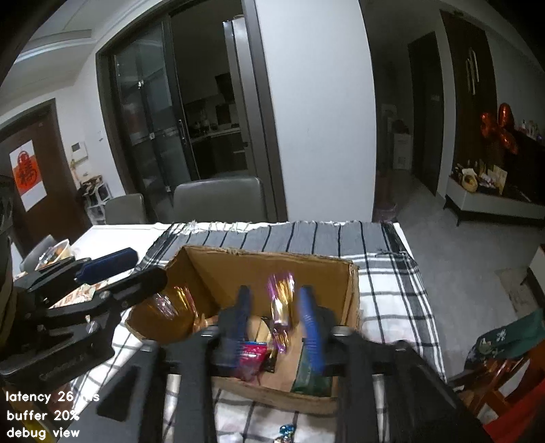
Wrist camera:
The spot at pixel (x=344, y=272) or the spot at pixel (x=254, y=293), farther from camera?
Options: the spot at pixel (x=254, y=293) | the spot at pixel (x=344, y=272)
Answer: the spot at pixel (x=254, y=293)
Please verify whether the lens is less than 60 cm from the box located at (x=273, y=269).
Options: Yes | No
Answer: Yes
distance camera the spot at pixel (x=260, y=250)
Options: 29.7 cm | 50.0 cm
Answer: 50.0 cm
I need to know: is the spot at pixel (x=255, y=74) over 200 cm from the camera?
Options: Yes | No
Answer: No
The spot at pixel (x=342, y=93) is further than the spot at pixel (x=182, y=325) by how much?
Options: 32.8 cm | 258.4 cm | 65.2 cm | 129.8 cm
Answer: 65.2 cm
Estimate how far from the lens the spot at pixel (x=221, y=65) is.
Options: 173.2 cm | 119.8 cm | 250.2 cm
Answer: 250.2 cm
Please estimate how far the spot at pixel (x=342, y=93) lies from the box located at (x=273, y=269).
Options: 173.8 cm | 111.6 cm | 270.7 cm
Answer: 111.6 cm
